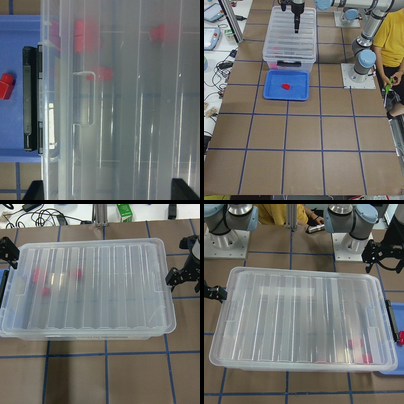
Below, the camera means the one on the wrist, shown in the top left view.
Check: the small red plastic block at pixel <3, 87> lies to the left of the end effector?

Yes

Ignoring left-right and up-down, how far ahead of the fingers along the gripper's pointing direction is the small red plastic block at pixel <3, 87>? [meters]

0.313 m

